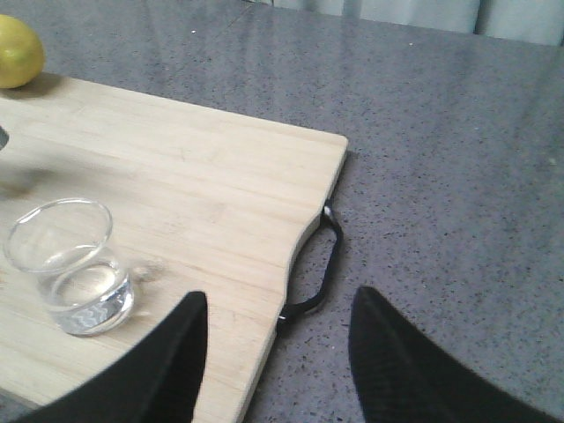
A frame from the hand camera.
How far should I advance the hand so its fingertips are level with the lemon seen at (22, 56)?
313 mm.
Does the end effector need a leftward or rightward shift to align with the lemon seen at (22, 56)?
Left.
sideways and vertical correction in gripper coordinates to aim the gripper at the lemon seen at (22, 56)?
Left 230 mm, up 56 mm.
